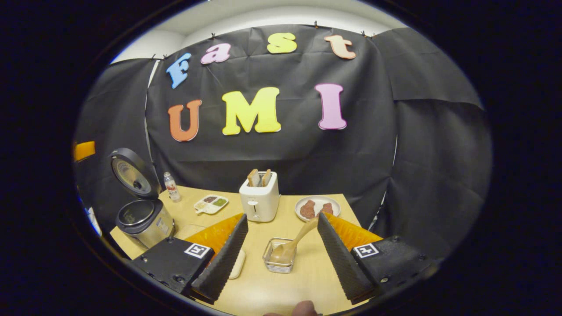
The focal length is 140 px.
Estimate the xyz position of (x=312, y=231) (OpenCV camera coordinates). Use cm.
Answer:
(11.5, 30.2, 45.6)

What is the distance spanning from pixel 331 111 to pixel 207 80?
0.859m

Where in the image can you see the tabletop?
(307, 274)

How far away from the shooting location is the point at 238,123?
81.0cm

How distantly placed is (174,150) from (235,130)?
1.747ft

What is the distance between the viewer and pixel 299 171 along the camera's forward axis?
33.33 inches

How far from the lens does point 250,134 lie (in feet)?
2.682

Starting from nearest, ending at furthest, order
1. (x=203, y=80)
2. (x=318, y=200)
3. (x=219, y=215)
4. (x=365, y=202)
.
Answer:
(x=219, y=215), (x=318, y=200), (x=203, y=80), (x=365, y=202)

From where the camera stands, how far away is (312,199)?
65.9cm

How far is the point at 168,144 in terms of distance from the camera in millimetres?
819

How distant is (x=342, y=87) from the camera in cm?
71.1

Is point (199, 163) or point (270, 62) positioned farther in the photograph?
point (199, 163)

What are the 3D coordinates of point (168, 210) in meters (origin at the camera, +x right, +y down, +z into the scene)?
(-0.607, 0.310, 0.531)

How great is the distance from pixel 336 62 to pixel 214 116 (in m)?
0.910

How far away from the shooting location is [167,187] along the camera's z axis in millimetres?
579

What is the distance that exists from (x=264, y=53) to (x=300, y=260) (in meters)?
1.235

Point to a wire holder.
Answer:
(278, 259)

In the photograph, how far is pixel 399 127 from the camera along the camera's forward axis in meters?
0.664
